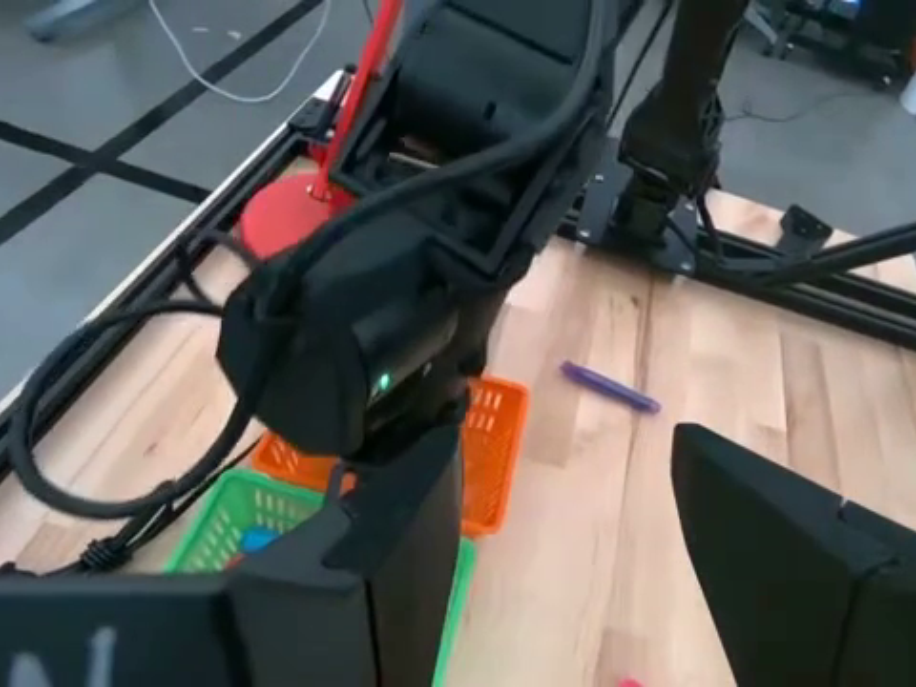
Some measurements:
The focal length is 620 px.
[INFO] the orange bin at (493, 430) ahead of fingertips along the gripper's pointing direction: 31 centimetres
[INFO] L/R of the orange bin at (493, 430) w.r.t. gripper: Left
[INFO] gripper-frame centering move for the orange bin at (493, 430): Left by 3 centimetres, down by 15 centimetres
